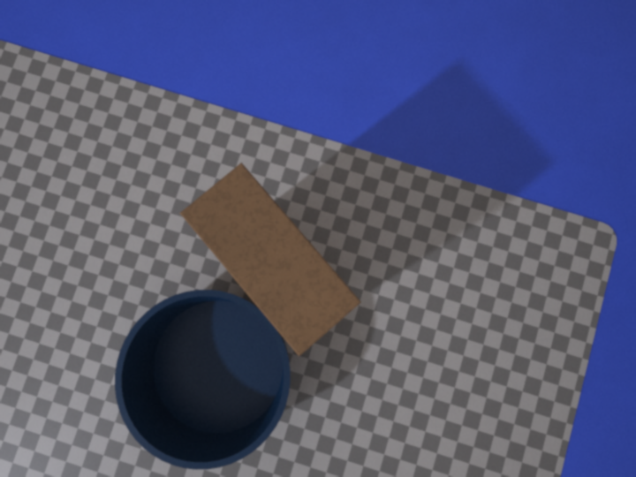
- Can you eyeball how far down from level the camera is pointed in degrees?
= 84
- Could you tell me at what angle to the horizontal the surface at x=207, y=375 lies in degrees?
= 0
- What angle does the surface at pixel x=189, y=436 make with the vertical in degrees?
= 5
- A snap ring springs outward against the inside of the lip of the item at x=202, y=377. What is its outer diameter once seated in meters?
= 0.105
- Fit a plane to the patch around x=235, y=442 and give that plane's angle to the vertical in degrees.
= 5
